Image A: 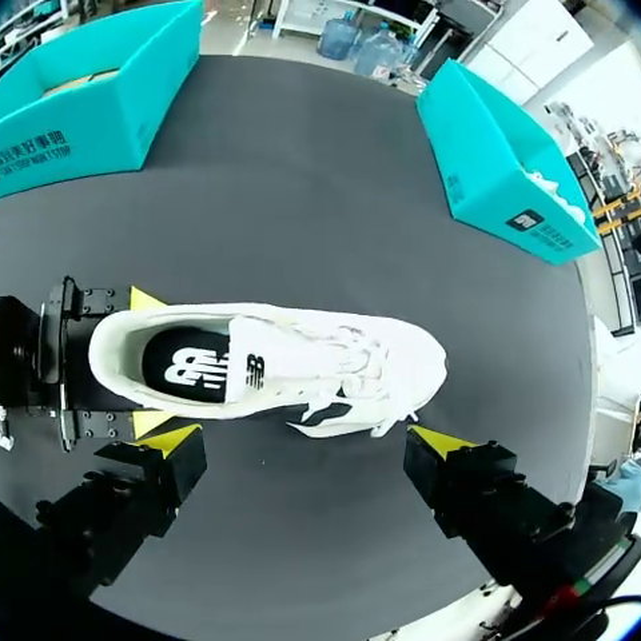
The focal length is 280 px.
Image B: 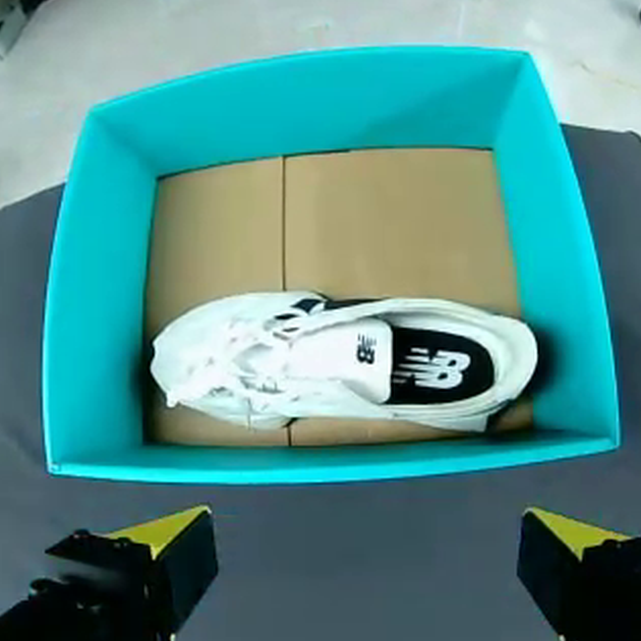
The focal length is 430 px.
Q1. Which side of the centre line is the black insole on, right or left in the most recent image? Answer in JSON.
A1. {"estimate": "right"}

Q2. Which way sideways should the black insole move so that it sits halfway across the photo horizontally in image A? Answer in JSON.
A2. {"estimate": "right"}

